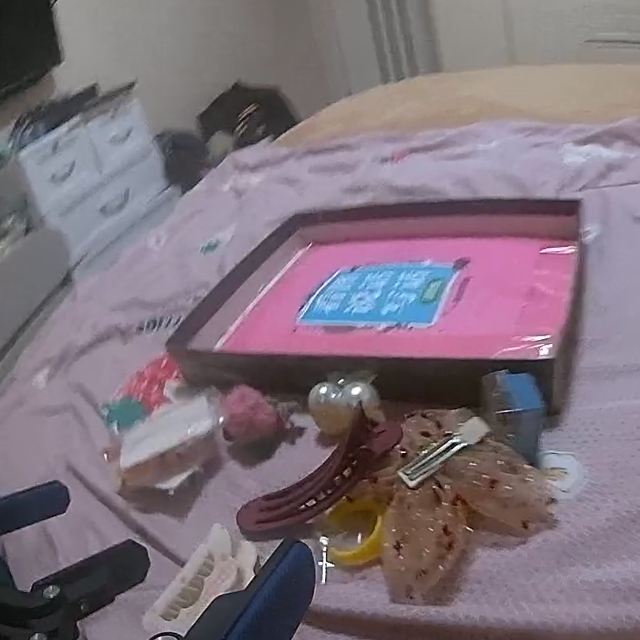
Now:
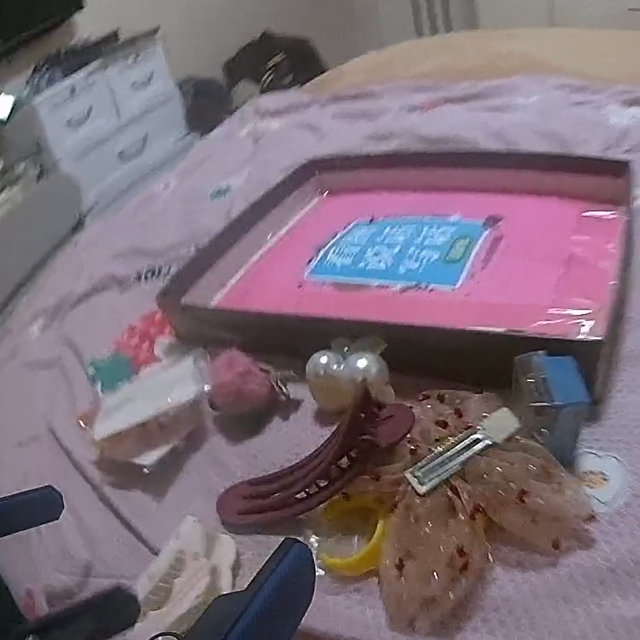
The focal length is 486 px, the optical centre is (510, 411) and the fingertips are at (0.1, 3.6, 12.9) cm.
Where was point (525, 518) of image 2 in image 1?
[497, 503]
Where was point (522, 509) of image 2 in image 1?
[494, 497]
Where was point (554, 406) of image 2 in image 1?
[515, 412]
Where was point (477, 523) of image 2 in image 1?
[458, 509]
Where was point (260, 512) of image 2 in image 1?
[275, 520]
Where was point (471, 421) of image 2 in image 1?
[449, 430]
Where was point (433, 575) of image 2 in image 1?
[425, 551]
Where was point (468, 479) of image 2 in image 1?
[449, 474]
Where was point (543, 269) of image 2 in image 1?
[507, 303]
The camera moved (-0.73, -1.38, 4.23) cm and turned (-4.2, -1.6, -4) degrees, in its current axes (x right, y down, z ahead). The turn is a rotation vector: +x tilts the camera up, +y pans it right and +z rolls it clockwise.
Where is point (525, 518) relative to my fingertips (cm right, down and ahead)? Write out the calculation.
Same point in image 1: (497, 503)
Lens distortion: small
With the camera's turn undone = (497, 503) rotated by (4.2, 1.6, 4) degrees = (506, 466)
Disparity in y = 466 - 518 = -52 px
Pixels from centre = 466 - 411 = 55 px
Depth = (focal length · move down - pixels from centre · move ahead) / disparity = (486 · (-1.38) - 55 · 4.23) / (-52) = (-670.68 - 232.65) / (-52) = -903.33 / (-52) = 17.4 cm
Right of the camera = (x - centre x) · depth / focal length = (525 - 510) · 17.4 / 486 = 0.5 cm
Down from the camera = (y - centre y) · depth / focal length = (518 - 411) · 17.4 / 486 = 3.8 cm
Offset = (right, down, depth) - fingertips = (0.5, 3.8, 17.4) - (0.1, 3.6, 12.9) = (0.4, 0.2, 4.5) cm
Between the fingers? no
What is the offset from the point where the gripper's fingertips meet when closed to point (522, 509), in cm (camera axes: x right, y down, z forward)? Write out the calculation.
Same point in image 1: (494, 497)
Lens distortion: small
With the camera's turn undone = (494, 497) rotated by (4.2, 1.6, 4) degrees = (503, 460)
Disparity in y = 460 - 509 = -49 px
Pixels from centre = 460 - 411 = 49 px
Depth = (focal length · move down - pixels from centre · move ahead) / disparity = (486 · (-1.38) - 49 · 4.23) / (-49) = (-670.68 - 207.27) / (-49) = -877.95 / (-49) = 17.9 cm
Right of the camera = (x - centre x) · depth / focal length = (522 - 510) · 17.9 / 486 = 0.4 cm
Down from the camera = (y - centre y) · depth / focal length = (509 - 411) · 17.9 / 486 = 3.6 cm
Offset = (right, down, depth) - fingertips = (0.4, 3.6, 17.9) - (0.1, 3.6, 12.9) = (0.3, 0.0, 5.0) cm
Between the fingers? no
